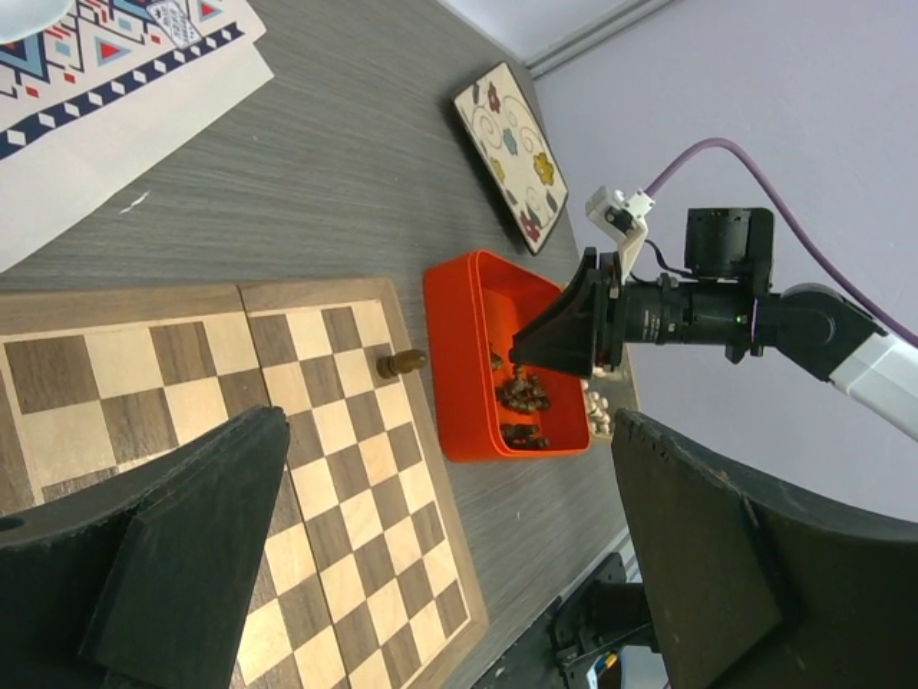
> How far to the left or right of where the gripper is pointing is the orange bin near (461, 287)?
0.6 cm right
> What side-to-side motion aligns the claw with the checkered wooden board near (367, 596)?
5.4 cm left
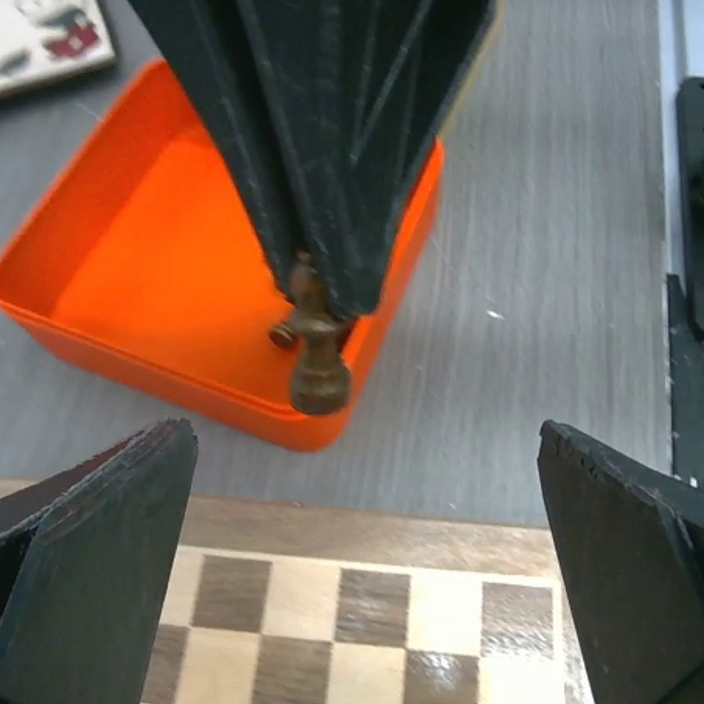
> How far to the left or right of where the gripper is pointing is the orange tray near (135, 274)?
13.9 cm left
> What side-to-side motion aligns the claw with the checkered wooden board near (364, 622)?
0.3 cm left
